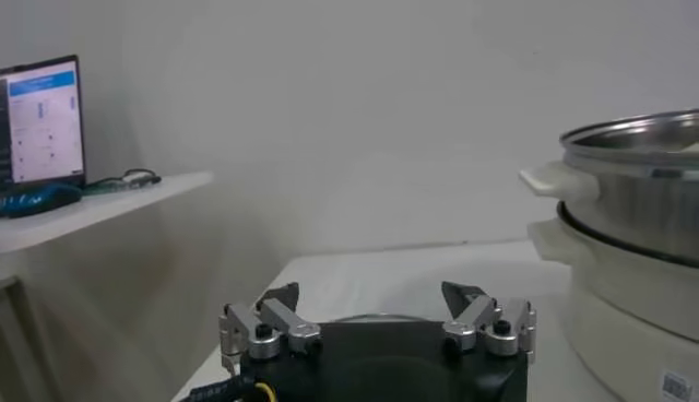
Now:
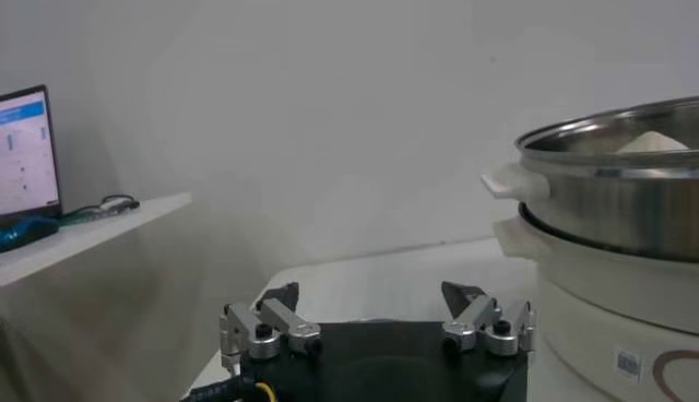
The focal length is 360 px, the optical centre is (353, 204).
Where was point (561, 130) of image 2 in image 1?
[613, 129]
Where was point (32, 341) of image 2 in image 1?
[50, 307]
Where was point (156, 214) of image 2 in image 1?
[176, 191]
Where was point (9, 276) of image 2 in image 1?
[30, 239]
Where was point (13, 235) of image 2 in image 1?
[37, 199]
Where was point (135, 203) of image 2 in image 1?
[157, 178]
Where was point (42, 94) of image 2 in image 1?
[73, 64]
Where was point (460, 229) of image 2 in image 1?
[483, 230]
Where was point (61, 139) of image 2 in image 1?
[89, 110]
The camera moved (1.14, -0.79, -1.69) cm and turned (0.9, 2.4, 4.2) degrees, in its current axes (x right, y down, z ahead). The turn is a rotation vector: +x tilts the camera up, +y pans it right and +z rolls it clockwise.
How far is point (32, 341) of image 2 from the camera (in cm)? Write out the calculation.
In image 1: (50, 307)
Lens distortion: small
With the camera's turn undone = (50, 307) rotated by (-0.9, -2.4, -4.2) degrees = (31, 341)
Parallax in x = 31 − 32 = -1 px, too small to triangulate
Estimated depth ≈ 93.2 cm
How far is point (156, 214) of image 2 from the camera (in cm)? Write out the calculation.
In image 1: (176, 191)
Lens distortion: small
With the camera's turn undone = (176, 191) rotated by (-0.9, -2.4, -4.2) degrees = (157, 210)
Parallax in y = 210 − 214 = -4 px, too small to triangulate
Estimated depth ≈ 55.7 cm
